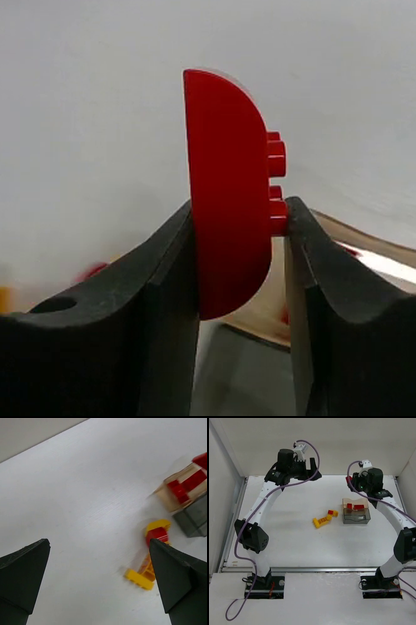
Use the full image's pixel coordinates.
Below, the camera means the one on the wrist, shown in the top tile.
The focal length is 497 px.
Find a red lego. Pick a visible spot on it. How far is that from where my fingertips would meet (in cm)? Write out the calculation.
Where the fingertips would meet: at (245, 209), depth ≈ 14.9 cm
Red lego: at (227, 192), depth ≈ 12.2 cm
Ahead = object depth - fingertip depth = 12.2 - 14.9 = -2.7 cm
Right of the fingertips ≈ -0.4 cm
Down from the fingertips ≈ -0.8 cm
Total distance = √(ahead² + right² + down²) = √((-2.7)² + (-0.4)² + (-0.8)²) = 2.8 cm
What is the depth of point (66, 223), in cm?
38.8
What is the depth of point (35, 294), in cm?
37.6
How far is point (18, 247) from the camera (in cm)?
38.8
